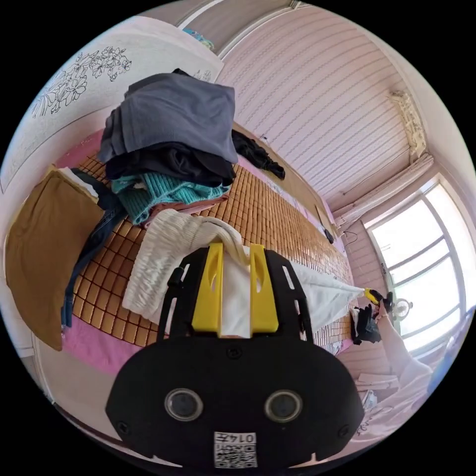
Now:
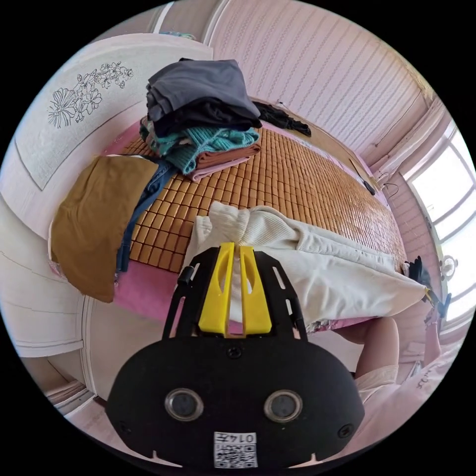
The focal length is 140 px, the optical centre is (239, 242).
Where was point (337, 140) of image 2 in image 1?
[308, 184]
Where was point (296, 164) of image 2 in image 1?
[262, 215]
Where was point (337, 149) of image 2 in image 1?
[306, 195]
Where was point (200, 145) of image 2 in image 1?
[155, 198]
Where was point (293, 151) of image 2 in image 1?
[263, 197]
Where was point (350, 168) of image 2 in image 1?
[314, 216]
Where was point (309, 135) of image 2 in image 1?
[282, 178]
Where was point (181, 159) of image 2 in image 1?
[133, 206]
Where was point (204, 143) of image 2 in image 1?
[161, 195]
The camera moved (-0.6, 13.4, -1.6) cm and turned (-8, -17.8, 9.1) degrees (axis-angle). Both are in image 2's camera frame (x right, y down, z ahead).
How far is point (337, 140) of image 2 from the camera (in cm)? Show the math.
In image 1: (308, 184)
Lens distortion: too large to triangulate
Depth by eye ≈ 133.6 cm
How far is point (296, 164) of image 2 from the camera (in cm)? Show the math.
In image 1: (262, 215)
Lens distortion: too large to triangulate
Depth by eye ≈ 61.3 cm
